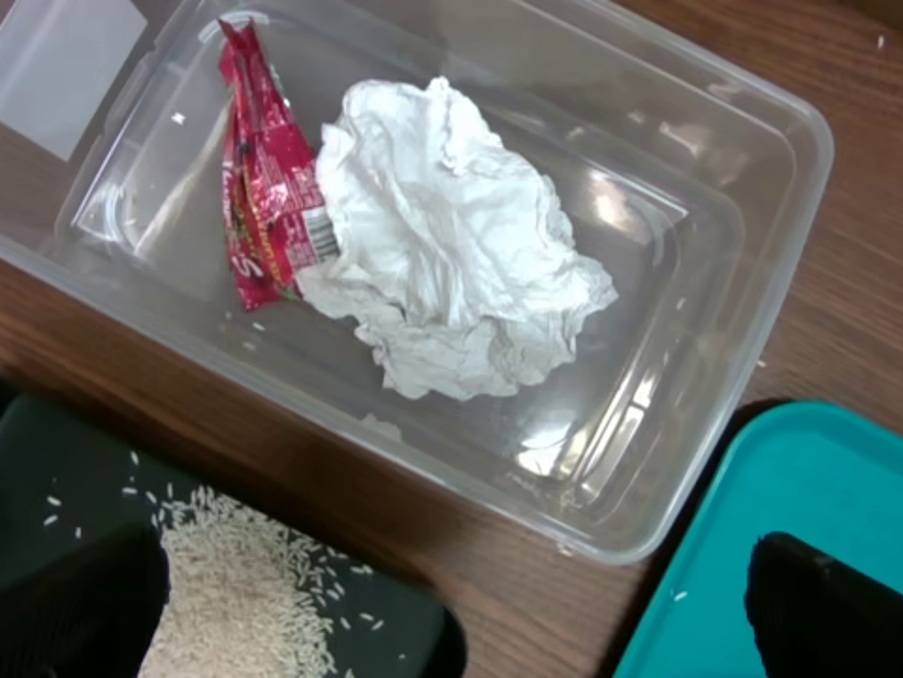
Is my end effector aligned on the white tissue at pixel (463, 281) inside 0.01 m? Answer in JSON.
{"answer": false}

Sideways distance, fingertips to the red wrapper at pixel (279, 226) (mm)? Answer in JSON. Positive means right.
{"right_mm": -87}

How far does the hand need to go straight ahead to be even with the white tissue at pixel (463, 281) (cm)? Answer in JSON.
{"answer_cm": 20.0}

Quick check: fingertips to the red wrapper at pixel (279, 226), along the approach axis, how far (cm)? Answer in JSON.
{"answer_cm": 22.0}

